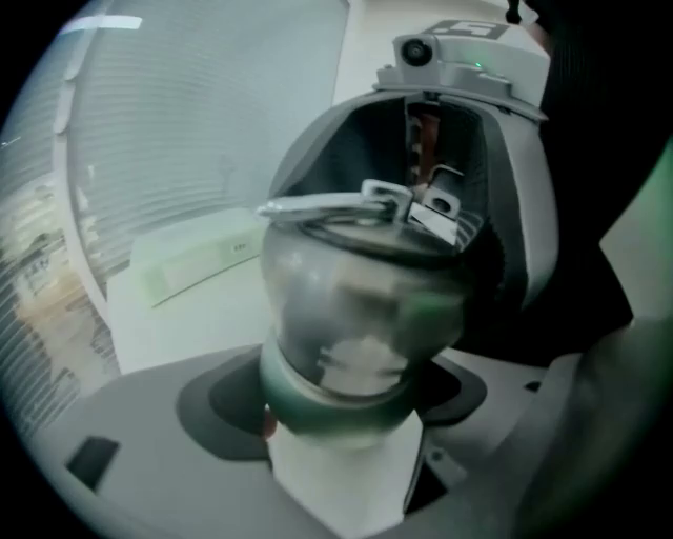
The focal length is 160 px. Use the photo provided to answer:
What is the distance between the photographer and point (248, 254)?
27.0cm

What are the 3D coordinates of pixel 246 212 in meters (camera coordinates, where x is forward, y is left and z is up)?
(0.390, 0.253, 0.155)

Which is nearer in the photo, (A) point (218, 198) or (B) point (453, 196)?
(B) point (453, 196)

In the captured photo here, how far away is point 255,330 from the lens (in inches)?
6.19

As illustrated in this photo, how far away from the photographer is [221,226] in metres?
0.262

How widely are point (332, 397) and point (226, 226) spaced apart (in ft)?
1.057

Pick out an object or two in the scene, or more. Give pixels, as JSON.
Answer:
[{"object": "green band", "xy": [317, 411]}]

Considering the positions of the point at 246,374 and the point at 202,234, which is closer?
the point at 246,374

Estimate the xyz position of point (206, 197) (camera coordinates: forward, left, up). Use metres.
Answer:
(0.367, 0.388, 0.209)

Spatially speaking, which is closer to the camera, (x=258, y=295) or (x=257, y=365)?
(x=257, y=365)

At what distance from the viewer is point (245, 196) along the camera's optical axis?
0.494 metres

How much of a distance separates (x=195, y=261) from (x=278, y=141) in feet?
2.001

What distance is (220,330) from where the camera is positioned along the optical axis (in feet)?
0.483

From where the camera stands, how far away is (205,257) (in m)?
0.200

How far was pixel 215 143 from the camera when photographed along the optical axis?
1.044 feet

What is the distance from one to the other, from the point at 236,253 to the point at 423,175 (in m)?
0.285

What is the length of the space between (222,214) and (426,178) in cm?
45.7

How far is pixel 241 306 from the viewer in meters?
0.181
